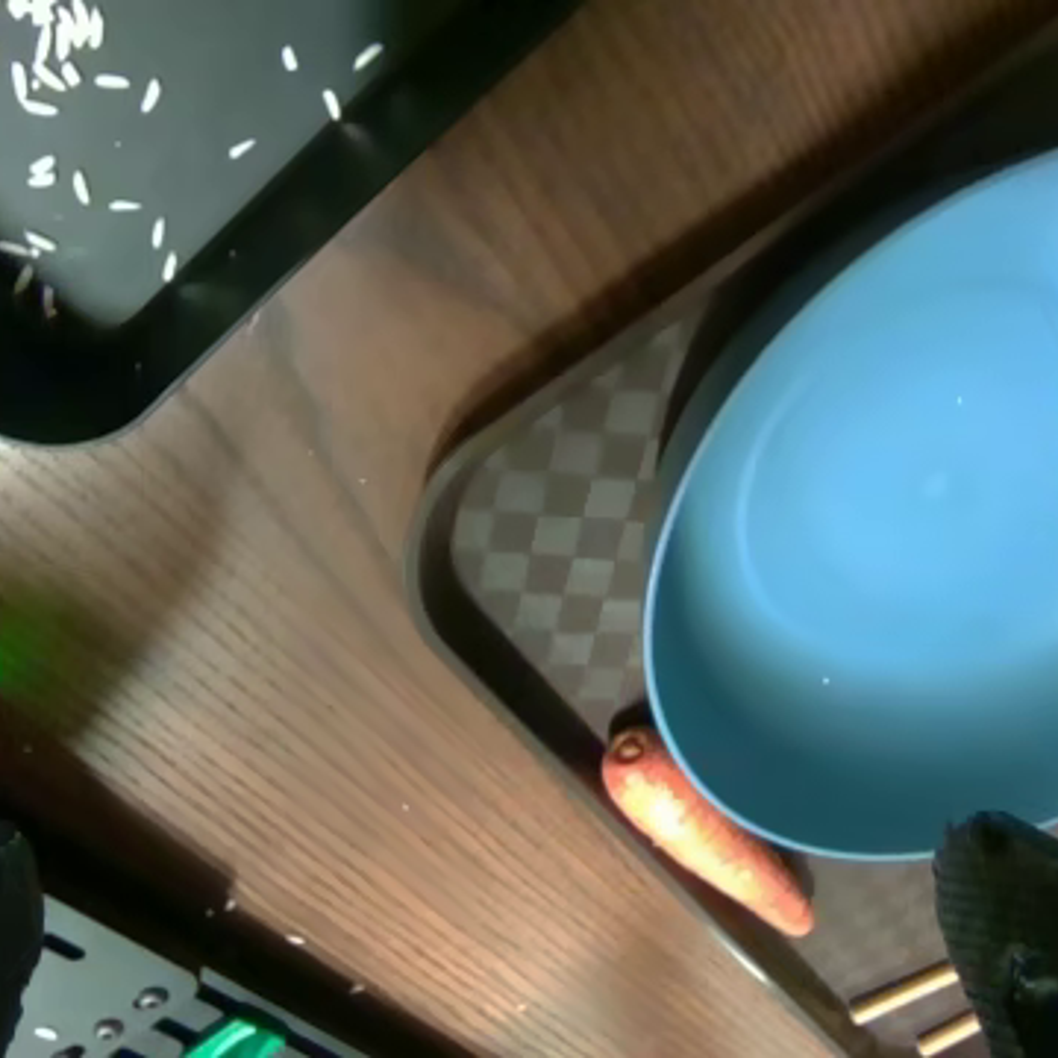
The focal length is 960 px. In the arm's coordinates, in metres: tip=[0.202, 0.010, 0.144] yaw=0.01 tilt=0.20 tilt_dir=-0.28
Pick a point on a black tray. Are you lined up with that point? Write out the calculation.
Black tray: pixel (51, 383)
Where the gripper would land: (354, 361)
Gap right in the picture ≈ -0.064 m
Gap up in the picture ≈ 0.005 m, ignoring height (the point only appears below the landing spot because of the viewpoint)
Picture right, in the arm's axes = (cos(yaw), sin(yaw)) = (cos(0.01), sin(0.01)) = (1.000, 0.010)
Picture up, in the arm's axes = (-sin(yaw), cos(yaw)) = (-0.010, 1.000)
Move = gap right × picture right + gap up × picture up = -0.064 × (1.000, 0.010) + 0.005 × (-0.010, 1.000) = (-0.064, 0.004) m
Goal = tip + move = (0.202, 0.010) + (-0.064, 0.004) = (0.138, 0.014) m
Distance to move = √((-0.064)² + 0.004²) = 0.064 m
Lined up (within 0.02 m)? 0.064 ≥ 0.02, so no
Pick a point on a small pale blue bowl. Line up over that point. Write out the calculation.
Small pale blue bowl: pixel (1038, 498)
Where the gripper would land: (354, 361)
Gap right in the picture ≈ 0.195 m
Gap up in the picture ≈ -0.050 m
Picture right, in the arm's axes = (cos(yaw), sin(yaw)) = (cos(0.01), sin(0.01)) = (1.000, 0.010)
Picture up, in the arm's axes = (-sin(yaw), cos(yaw)) = (-0.010, 1.000)
Move = gap right × picture right + gap up × picture up = 0.195 × (1.000, 0.010) + (-0.050) × (-0.010, 1.000) = (0.196, -0.048) m
Goal = tip + move = (0.202, 0.010) + (0.196, -0.048) = (0.398, -0.038) m
Distance to move = √(0.196² + (-0.048)²) = 0.202 m
Lined up already (within 0.02 m)? 0.202 ≥ 0.02, so no
